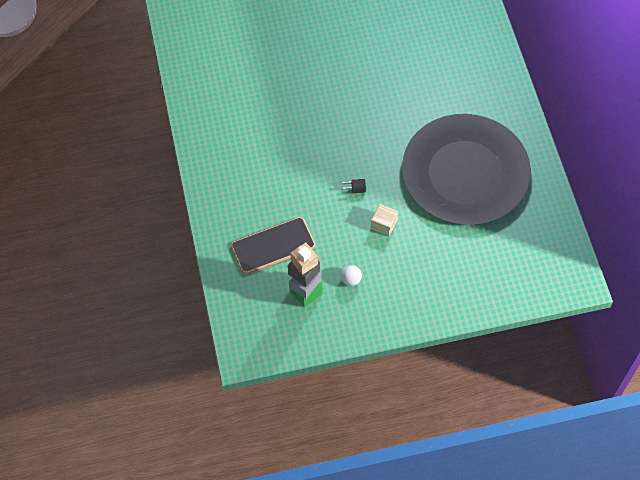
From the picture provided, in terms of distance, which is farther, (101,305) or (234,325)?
(101,305)

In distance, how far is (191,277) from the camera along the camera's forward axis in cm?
317.2

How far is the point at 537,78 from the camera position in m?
2.944

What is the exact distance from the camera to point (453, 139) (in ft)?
8.193

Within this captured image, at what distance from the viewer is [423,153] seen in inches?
97.56

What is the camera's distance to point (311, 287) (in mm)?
2283

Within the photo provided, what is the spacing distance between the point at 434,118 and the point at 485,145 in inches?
4.82

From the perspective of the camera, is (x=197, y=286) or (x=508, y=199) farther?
(x=197, y=286)

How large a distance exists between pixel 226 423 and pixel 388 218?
86.7 cm

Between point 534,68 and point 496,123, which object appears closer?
point 496,123

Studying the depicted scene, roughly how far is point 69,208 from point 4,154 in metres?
0.259

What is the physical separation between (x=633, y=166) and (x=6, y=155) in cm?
175.3

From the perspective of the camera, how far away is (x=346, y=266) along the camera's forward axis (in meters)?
2.345

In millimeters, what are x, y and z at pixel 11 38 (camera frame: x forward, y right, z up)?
(3514, -890, 581)

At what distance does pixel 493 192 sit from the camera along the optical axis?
2442 mm

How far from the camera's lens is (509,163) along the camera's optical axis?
97.08 inches

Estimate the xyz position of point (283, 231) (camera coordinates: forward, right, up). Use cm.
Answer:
(240.3, -7.2, 1.7)
